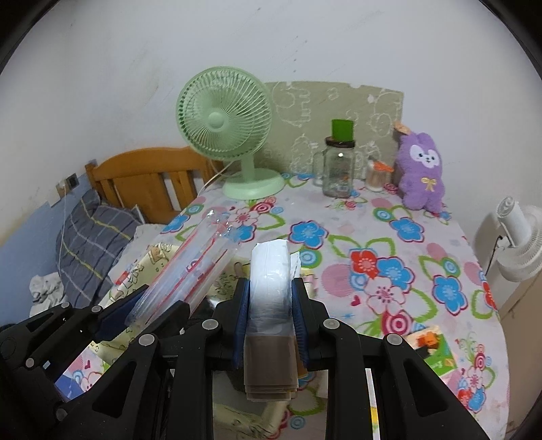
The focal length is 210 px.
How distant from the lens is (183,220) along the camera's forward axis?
466 millimetres

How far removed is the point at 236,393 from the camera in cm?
17.1

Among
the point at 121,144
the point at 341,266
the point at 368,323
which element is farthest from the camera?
the point at 121,144

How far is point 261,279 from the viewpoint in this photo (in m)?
0.118

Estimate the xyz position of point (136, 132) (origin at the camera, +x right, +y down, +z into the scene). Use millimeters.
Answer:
(-556, -419, 672)

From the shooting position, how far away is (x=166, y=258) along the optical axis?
0.801ft

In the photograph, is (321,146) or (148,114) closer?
(321,146)

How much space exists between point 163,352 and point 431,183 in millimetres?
563

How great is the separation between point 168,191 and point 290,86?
0.641 m

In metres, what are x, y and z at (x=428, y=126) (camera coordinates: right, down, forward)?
(0.448, -0.297, 0.404)

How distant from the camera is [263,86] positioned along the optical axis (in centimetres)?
32.7

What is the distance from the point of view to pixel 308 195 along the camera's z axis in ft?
1.667

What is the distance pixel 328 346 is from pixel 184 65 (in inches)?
30.39

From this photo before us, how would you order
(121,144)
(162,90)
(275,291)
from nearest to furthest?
(275,291) → (162,90) → (121,144)

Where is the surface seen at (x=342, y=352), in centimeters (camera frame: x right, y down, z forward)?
(2.5, 4.2, 6.0)

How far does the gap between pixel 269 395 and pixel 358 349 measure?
5.7 centimetres

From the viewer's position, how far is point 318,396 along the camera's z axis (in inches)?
6.58

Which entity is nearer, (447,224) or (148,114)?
(447,224)

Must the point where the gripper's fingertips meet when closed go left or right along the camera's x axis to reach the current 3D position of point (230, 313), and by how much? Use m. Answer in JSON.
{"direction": "left", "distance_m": 0.018}

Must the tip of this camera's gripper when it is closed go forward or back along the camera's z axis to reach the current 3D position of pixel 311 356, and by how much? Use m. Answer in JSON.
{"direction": "back", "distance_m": 0.064}

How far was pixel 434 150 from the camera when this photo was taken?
39.1cm

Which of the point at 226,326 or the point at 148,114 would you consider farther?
the point at 148,114

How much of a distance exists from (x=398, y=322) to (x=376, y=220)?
0.240 metres

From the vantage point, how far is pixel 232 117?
0.354 meters

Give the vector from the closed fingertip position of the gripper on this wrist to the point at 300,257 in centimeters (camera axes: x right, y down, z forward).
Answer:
(5.1, 0.6, 21.1)

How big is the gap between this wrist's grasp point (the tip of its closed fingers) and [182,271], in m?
0.064

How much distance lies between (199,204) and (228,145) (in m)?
0.186
